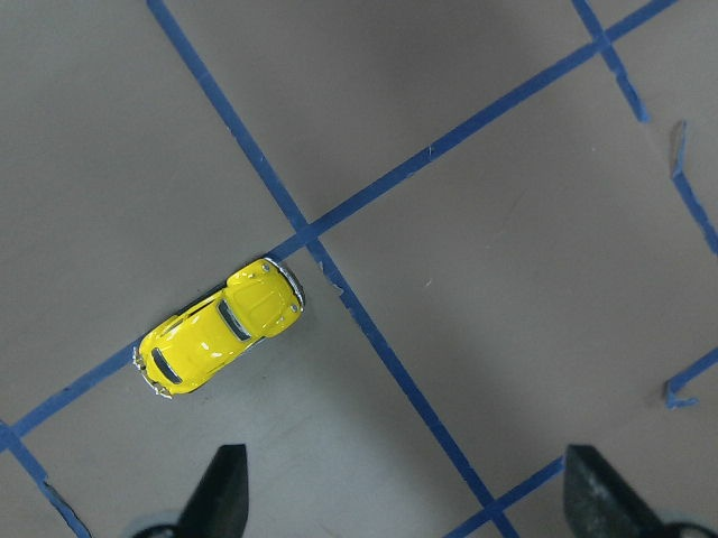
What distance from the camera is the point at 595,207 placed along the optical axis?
34.3 centimetres

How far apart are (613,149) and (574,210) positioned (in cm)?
4.6

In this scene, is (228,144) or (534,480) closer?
(228,144)

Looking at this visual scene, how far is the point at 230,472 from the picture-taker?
129 mm

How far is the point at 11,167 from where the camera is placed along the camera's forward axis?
1.049ft

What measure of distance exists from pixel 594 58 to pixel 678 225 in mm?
125

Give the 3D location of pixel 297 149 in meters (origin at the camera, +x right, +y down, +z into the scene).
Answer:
(-0.042, -0.075, 0.328)

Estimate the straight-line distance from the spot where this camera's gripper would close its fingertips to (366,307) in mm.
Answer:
185

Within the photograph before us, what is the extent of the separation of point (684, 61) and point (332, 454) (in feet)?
1.15

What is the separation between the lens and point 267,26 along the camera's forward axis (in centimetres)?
31.9

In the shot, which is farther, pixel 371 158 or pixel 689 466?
pixel 689 466

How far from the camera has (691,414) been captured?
365mm

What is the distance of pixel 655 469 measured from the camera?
1.208 feet

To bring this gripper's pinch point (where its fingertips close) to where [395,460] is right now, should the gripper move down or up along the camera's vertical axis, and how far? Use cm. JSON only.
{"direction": "down", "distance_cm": 7.4}

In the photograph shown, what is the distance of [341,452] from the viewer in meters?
0.35

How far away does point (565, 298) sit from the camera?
13.76 inches

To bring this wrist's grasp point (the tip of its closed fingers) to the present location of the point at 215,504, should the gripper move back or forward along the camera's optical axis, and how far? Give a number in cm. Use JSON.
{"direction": "back", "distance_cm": 4.5}

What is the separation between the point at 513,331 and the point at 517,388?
40 millimetres

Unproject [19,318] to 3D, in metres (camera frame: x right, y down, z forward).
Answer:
(-0.221, 0.033, 0.331)

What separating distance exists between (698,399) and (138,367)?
384 millimetres

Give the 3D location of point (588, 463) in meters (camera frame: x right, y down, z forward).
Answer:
(0.057, 0.050, 0.132)

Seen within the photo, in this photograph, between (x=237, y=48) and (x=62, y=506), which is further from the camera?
(x=62, y=506)

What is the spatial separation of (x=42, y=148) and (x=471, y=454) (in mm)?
343

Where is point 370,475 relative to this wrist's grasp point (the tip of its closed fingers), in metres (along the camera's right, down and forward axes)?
(-0.007, 0.085, 0.196)

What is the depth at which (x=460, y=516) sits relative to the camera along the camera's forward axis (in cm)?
36.4
